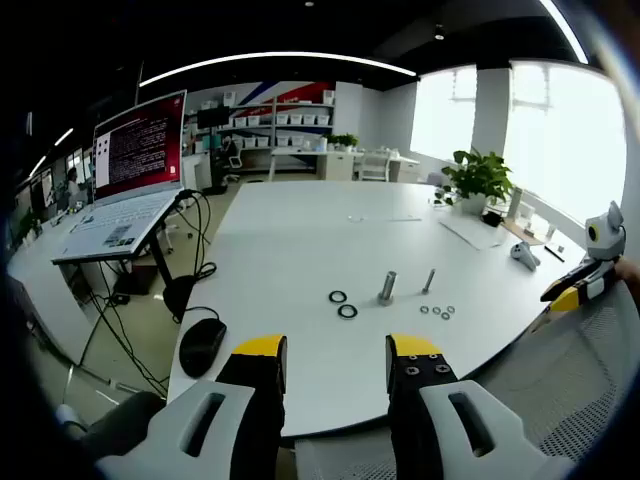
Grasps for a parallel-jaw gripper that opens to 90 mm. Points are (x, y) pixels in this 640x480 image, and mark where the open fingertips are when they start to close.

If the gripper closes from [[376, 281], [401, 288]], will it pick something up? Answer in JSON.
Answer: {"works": true}

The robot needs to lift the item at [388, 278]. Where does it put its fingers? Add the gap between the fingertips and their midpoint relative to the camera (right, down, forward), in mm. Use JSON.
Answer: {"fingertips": [[374, 281], [402, 290]], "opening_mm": 55, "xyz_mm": [105, 75, 379]}

